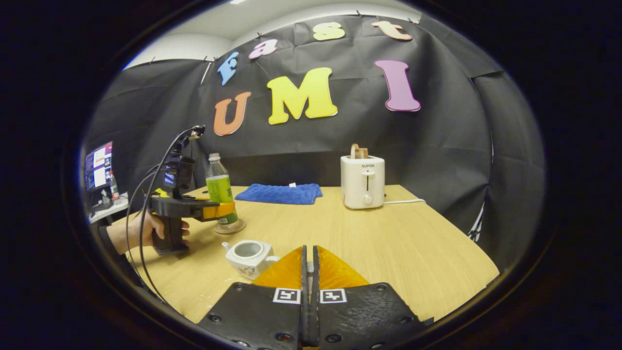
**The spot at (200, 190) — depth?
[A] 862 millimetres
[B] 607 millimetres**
[A]

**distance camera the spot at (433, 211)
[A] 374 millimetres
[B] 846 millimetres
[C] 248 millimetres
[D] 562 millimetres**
[A]

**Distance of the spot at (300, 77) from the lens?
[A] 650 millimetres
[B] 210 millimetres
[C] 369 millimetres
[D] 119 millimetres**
[A]

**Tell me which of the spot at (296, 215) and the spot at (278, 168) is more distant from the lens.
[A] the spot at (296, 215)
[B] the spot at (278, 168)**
[B]

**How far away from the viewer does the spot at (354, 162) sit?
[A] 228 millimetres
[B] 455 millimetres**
[B]

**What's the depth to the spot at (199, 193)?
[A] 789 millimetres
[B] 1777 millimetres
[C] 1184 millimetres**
[A]

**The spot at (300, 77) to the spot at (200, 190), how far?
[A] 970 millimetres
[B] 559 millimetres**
[A]

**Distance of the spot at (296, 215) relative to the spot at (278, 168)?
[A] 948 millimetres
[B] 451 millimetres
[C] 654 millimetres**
[B]

